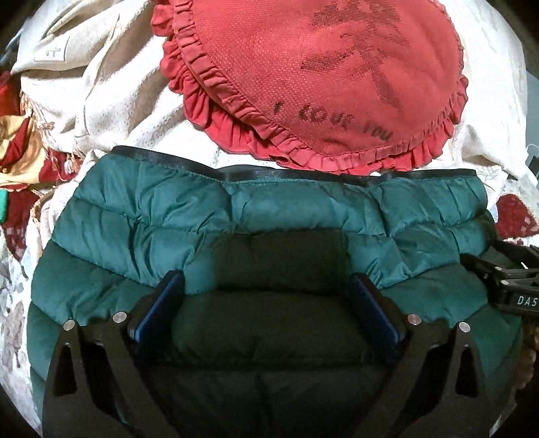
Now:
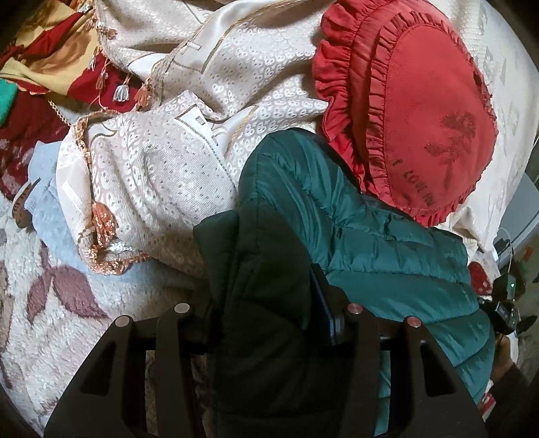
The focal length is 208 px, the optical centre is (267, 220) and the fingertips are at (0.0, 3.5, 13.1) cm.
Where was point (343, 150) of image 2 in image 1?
[219, 128]
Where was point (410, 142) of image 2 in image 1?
[275, 74]
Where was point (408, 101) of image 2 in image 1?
[239, 35]
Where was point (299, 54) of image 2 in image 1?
[149, 70]
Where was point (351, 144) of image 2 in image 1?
[227, 117]
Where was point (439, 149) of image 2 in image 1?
[332, 57]
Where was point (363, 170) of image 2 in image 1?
[252, 137]
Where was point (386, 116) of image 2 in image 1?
[223, 69]
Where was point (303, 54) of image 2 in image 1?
[154, 66]
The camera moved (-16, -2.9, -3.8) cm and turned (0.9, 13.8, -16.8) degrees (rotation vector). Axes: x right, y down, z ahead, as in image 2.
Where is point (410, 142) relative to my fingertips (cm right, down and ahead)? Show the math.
Match in image 1: (275, 74)
Lens distortion: too large to triangulate
Estimated depth ≈ 18.8 cm
Right of the camera ≈ 16.6 cm
Down from the camera ≈ -9.2 cm
From the fingertips = (right, down, depth) − fingertips = (16.6, -9.2, 18.8) − (0.0, 3.5, 13.1) = (16.6, -12.7, 5.7) cm
Between the fingers? no
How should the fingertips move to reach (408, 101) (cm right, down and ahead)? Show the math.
Match in image 1: (239, 35)
Lens distortion: too large to triangulate
Estimated depth ≈ 15.8 cm
Right of the camera ≈ 15.2 cm
Down from the camera ≈ -12.9 cm
From the fingertips = (right, down, depth) − fingertips = (15.2, -12.9, 15.8) − (0.0, 3.5, 13.1) = (15.2, -16.4, 2.7) cm
Between the fingers? no
